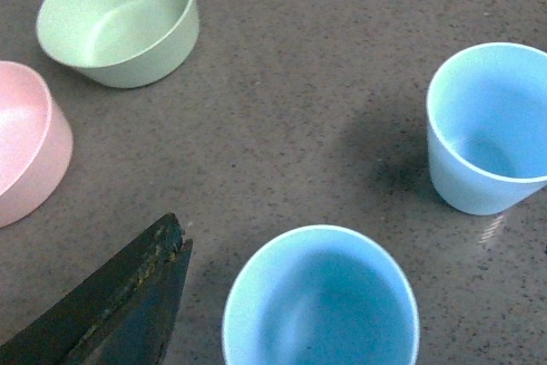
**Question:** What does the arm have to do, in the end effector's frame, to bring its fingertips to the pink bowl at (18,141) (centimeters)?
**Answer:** 22.7 left; 10.1 down; 19.5 forward

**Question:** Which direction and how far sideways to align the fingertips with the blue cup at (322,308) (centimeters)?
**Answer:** 0.7 left

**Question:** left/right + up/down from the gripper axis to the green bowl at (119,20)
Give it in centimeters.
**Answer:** 17.3 left; 3.9 down

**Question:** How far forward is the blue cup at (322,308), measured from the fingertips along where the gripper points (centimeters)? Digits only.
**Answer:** 8.1

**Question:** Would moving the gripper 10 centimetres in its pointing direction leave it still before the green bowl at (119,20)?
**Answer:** yep

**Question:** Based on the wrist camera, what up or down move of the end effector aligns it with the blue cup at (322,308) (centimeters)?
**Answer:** 13.6 down

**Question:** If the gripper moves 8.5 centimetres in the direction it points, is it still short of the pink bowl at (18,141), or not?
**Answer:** yep

